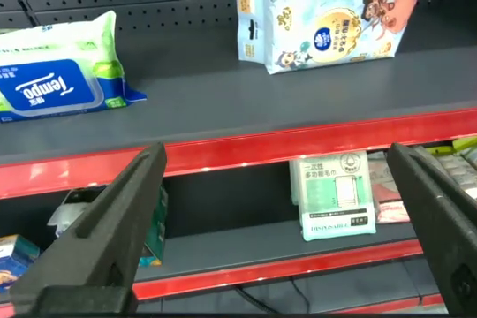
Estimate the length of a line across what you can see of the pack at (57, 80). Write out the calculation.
True size ≈ 10.9 cm
Opposite edges: (49, 25), (62, 114)
Size in the image = √((62 - 49)² + (114 - 25)²) = 90 px
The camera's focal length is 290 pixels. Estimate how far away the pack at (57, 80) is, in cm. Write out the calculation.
Depth = focal length × true size / size in the image = 290 × 10.9 / 90 = 35.1 cm
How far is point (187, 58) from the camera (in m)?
0.463
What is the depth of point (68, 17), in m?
0.502
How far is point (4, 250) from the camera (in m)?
0.933
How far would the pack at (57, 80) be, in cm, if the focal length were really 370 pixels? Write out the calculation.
Depth = focal length × true size / size in the image = 370 × 10.9 / 90 = 44.8 cm
